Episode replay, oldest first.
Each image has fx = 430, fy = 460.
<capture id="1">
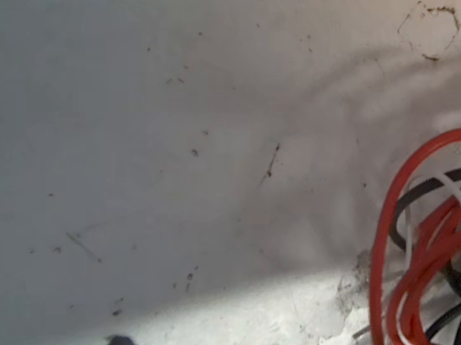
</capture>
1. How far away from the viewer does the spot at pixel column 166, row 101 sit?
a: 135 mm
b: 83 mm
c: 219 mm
a
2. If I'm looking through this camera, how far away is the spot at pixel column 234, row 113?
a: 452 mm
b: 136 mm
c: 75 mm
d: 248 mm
b
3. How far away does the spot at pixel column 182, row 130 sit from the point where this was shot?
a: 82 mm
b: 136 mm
b
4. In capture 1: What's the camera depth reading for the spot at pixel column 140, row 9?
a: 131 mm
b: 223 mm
a
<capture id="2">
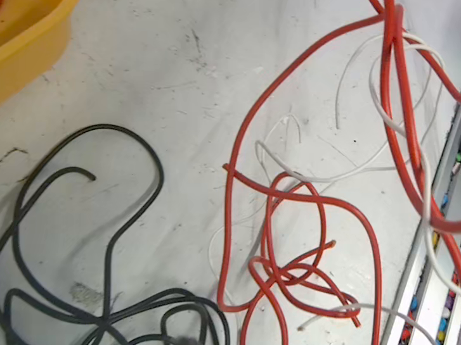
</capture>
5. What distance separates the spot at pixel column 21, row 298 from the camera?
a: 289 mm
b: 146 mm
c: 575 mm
a
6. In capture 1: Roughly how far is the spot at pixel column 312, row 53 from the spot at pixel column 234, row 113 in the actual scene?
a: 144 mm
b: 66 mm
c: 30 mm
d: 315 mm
c
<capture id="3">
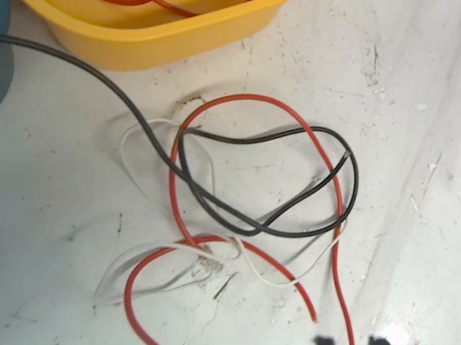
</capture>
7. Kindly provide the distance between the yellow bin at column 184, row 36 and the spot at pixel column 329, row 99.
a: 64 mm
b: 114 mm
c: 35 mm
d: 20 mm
b
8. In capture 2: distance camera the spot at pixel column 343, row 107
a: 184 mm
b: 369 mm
b
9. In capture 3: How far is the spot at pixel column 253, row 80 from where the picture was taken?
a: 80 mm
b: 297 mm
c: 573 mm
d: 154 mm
b
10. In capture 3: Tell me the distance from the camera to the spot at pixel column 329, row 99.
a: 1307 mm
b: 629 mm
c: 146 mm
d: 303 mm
d
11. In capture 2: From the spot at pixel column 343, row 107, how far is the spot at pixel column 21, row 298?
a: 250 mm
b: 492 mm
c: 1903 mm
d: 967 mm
a
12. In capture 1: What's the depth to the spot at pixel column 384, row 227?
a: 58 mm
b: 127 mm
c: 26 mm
b
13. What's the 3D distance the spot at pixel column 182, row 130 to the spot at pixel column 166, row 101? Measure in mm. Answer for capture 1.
9 mm
